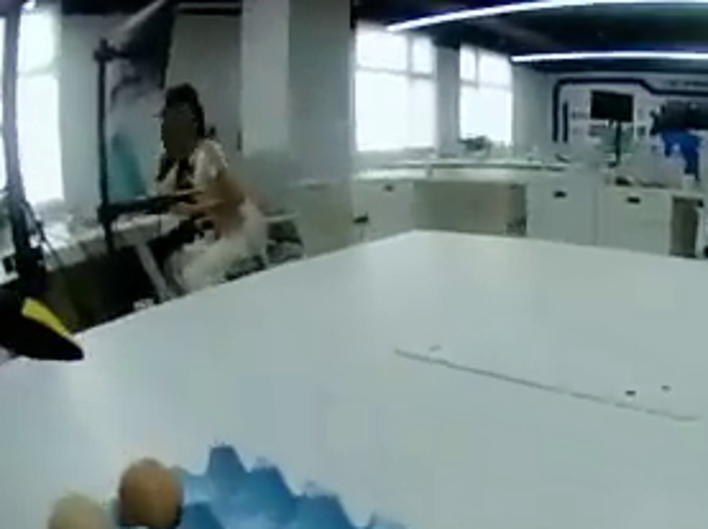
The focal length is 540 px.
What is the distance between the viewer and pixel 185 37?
15.073ft

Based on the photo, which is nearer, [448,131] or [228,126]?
[228,126]

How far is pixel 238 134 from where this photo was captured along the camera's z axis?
4.935m

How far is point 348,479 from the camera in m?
0.322

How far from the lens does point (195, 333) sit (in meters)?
0.656

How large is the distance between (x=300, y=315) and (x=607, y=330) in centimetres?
37.2

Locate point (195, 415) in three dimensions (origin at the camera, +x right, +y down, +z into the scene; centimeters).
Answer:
(-14.1, 12.1, 43.7)

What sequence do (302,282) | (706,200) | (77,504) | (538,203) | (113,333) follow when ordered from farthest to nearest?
1. (538,203)
2. (706,200)
3. (302,282)
4. (113,333)
5. (77,504)

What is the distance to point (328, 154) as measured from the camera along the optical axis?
15.301 feet

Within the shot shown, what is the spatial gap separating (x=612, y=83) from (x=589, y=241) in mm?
4263

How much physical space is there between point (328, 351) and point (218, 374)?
0.383ft

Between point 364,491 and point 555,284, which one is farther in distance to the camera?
point 555,284

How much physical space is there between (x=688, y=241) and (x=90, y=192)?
4433 millimetres

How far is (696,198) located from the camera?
2.163m

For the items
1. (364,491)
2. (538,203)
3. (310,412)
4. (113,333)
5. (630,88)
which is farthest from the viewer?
(630,88)

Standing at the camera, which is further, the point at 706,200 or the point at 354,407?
the point at 706,200

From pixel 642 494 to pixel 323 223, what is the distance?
3.630 meters

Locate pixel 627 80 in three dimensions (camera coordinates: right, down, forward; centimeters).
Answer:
(309.9, -234.0, 560.6)

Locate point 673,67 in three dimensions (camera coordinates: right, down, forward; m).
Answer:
(3.601, -2.537, 5.330)

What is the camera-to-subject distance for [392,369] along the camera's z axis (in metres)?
0.488

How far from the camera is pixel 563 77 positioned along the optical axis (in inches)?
227.66

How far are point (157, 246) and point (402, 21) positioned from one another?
4.404 meters

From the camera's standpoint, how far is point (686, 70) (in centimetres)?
526.2
